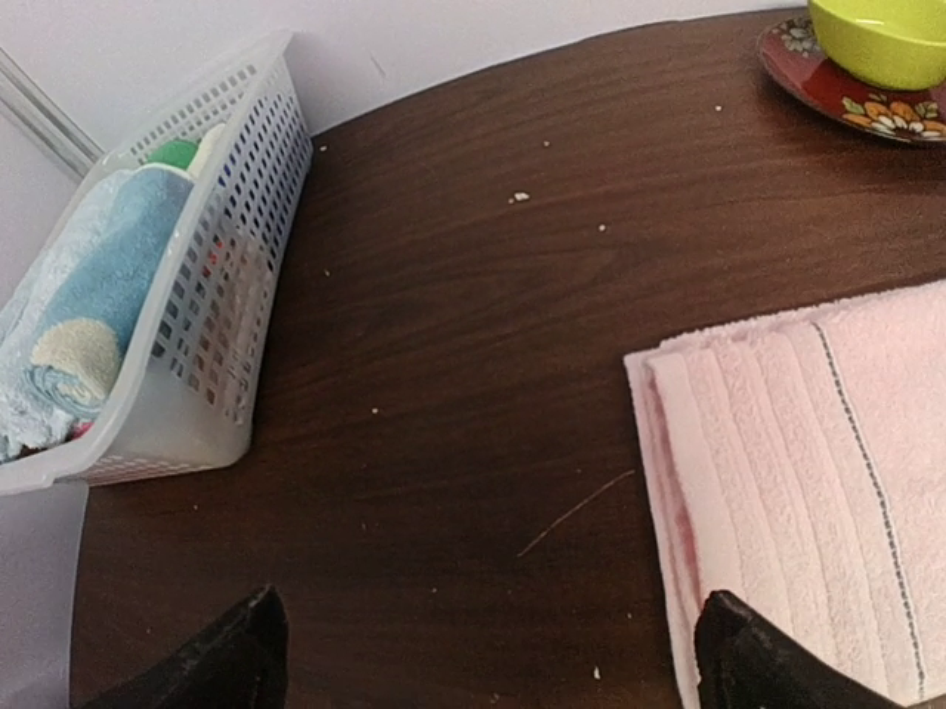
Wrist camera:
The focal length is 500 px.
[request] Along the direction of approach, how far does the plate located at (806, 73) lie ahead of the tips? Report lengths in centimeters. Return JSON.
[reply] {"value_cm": 22.9}
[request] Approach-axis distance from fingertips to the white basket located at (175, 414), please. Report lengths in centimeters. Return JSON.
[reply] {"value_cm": 9.8}
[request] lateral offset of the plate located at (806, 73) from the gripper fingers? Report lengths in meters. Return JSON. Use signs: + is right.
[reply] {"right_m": 0.200}
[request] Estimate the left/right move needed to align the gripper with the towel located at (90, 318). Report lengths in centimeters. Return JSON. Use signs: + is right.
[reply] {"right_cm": -16.5}
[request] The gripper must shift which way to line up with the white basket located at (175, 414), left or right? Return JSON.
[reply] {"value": "left"}
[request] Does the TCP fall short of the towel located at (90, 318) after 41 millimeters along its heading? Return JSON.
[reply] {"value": true}
